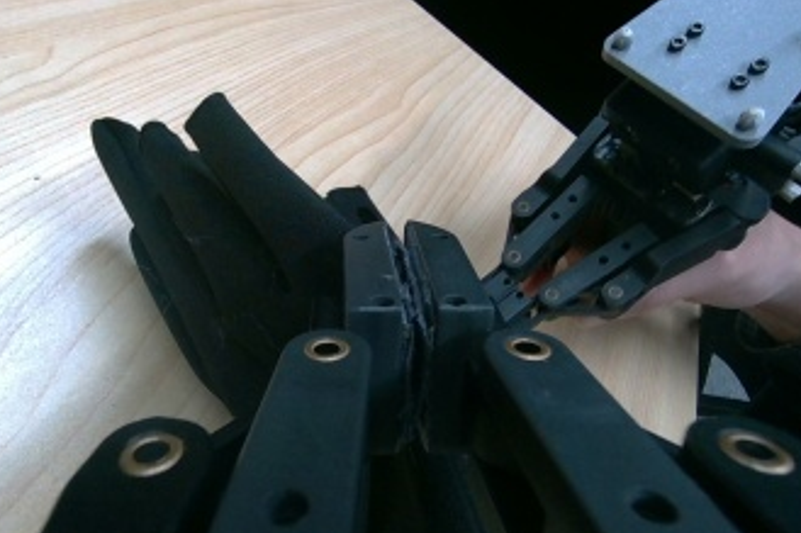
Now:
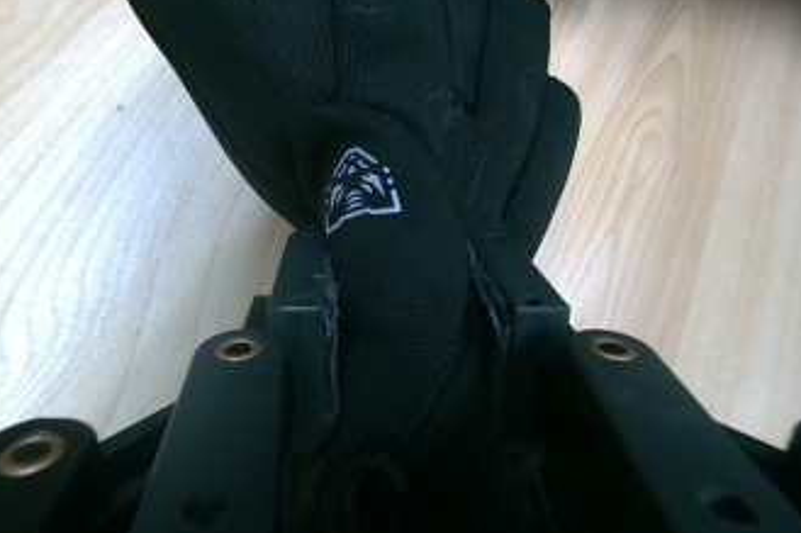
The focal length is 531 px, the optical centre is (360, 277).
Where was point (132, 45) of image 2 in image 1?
[70, 132]
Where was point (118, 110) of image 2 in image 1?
[33, 179]
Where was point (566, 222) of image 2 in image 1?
hidden
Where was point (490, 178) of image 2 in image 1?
hidden
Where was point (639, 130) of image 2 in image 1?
hidden
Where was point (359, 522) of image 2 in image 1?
out of view
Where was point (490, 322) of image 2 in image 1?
on the gripper
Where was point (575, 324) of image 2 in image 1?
hidden
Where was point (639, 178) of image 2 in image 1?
hidden
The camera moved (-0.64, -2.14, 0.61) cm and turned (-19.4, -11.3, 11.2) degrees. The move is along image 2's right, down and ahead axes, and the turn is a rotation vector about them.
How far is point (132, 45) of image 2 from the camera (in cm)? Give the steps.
In image 1: (70, 132)
Lens distortion: small
Without the rotation = (70, 132) rotated by (19.4, 11.3, -11.2) degrees = (124, -7)
Parallax in y = -7 - 45 = -52 px
Pixels from centre = -7 - 277 = -284 px
Depth = (focal length * move down - pixels from centre * move ahead) / parallax = (531 * (-2.14) - (-284) * 0.61) / (-52) = (-1136.34 - (-173.24)) / (-52) = -963.1 / (-52) = 18.5 cm
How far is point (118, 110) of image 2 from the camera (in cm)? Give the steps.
In image 1: (33, 179)
Lens distortion: small
Without the rotation = (33, 179) rotated by (19.4, 11.3, -11.2) degrees = (109, 54)
Parallax in y = 54 - 110 = -56 px
Pixels from centre = 54 - 277 = -223 px
Depth = (focal length * move down - pixels from centre * move ahead) / parallax = (531 * (-2.14) - (-223) * 0.61) / (-56) = (-1136.34 - (-136.03)) / (-56) = -1000.31 / (-56) = 17.9 cm
